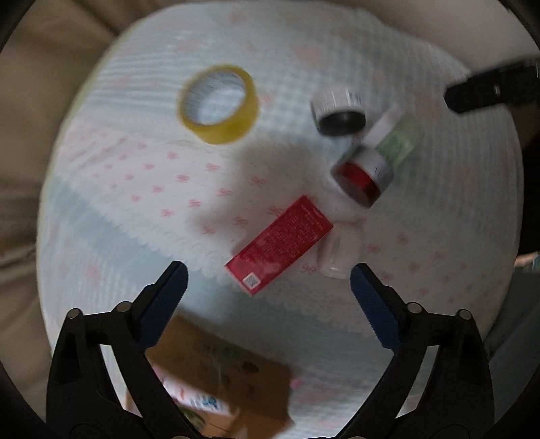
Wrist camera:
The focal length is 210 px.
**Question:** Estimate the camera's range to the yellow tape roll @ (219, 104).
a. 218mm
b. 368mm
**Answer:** a. 218mm

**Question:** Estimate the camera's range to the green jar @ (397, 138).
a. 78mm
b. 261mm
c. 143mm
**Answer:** c. 143mm

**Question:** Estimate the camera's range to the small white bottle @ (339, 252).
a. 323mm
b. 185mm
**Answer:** b. 185mm

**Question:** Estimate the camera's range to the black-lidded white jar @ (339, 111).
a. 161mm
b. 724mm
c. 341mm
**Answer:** a. 161mm

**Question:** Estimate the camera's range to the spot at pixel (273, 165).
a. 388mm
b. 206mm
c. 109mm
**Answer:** b. 206mm

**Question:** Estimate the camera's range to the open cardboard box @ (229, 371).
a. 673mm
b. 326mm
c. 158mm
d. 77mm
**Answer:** c. 158mm

